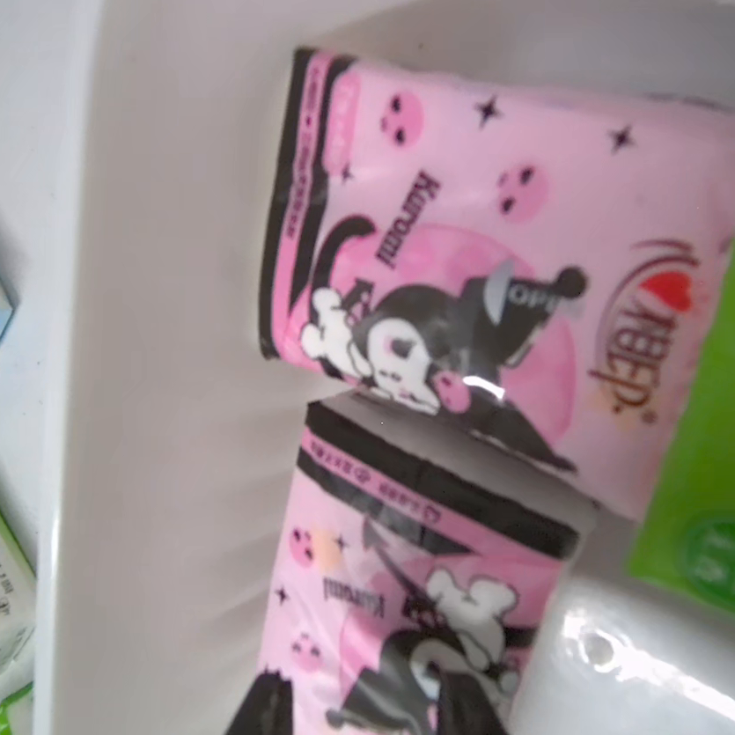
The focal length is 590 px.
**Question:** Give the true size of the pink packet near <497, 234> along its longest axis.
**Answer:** About 6.6 cm.

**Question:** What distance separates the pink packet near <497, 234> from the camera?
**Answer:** About 8.3 cm.

